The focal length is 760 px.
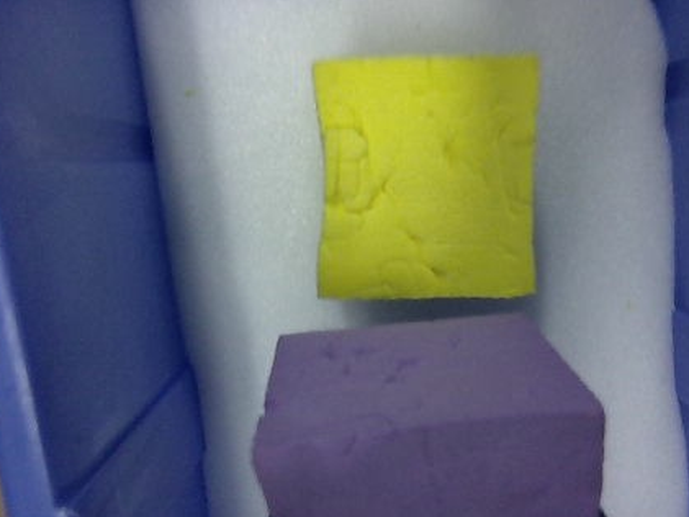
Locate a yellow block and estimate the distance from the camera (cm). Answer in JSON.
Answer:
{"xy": [426, 174], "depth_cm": 20.0}

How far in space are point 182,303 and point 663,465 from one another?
0.18 m

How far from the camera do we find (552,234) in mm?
252

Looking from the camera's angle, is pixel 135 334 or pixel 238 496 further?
pixel 238 496

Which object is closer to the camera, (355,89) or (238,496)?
(355,89)

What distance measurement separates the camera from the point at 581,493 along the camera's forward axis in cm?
12.6

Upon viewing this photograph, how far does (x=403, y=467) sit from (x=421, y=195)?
0.09 m

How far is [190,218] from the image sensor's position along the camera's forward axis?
0.26 meters

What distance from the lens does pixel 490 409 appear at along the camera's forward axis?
12.6 centimetres

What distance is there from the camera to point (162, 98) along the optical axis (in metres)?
0.25

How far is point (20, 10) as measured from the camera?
0.569 ft

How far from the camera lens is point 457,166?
20.0 centimetres

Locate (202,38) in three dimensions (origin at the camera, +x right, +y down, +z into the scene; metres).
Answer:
(-0.046, -0.072, 0.249)

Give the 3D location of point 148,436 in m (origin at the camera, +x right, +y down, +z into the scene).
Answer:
(-0.055, 0.050, 0.216)

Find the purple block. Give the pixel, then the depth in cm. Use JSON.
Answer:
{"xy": [429, 483], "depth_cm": 12.5}

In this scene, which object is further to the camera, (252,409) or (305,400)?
(252,409)

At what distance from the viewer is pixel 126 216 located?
0.742 feet

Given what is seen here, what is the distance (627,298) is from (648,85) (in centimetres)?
7.1

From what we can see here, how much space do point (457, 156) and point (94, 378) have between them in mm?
108
